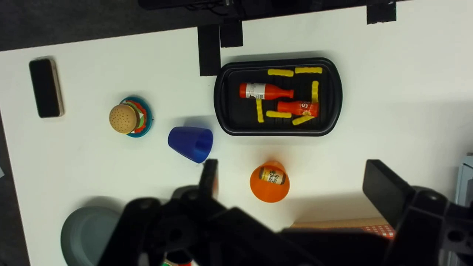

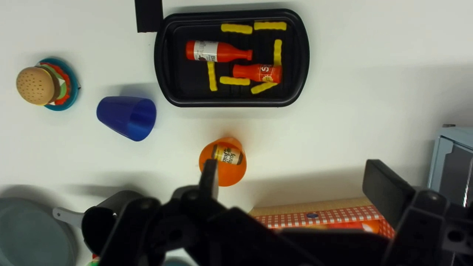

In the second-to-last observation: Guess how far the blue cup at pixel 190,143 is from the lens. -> about 56.6 centimeters
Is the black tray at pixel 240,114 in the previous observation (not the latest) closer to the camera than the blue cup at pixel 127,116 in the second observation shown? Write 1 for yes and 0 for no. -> 0
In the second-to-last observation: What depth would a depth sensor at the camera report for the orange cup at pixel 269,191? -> about 54.9 centimeters
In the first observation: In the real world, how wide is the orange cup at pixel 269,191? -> about 7.9 centimeters
